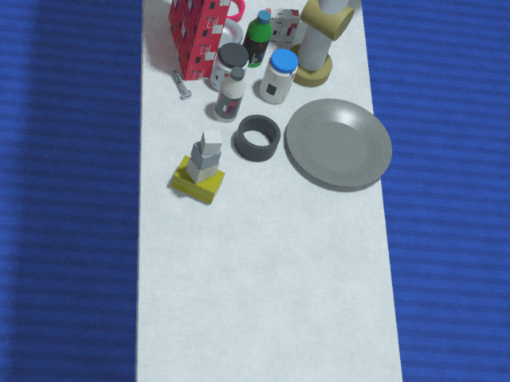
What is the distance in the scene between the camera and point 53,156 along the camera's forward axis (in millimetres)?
3831

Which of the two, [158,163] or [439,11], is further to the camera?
[439,11]

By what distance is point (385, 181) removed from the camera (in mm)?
4034

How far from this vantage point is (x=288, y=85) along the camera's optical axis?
289.5 cm

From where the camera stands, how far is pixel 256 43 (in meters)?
2.92

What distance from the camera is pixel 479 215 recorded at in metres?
4.04

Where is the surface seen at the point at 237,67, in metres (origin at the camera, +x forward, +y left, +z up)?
(2.786, 0.037, 0.266)

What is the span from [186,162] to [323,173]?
311mm

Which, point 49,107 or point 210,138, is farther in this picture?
point 49,107

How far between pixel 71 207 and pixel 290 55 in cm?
111.9

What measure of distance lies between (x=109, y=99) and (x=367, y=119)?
126.2 cm

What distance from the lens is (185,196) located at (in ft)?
9.02

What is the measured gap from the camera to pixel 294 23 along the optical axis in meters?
3.00

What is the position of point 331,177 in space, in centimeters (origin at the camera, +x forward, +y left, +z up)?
(284.0, -16.6, 2.9)

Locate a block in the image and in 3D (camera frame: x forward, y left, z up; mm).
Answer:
[199,189], at (2724, 116, 4)

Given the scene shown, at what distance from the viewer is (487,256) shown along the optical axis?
395.2 centimetres

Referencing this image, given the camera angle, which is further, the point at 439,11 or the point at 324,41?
the point at 439,11

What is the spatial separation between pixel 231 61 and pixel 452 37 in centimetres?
177.3
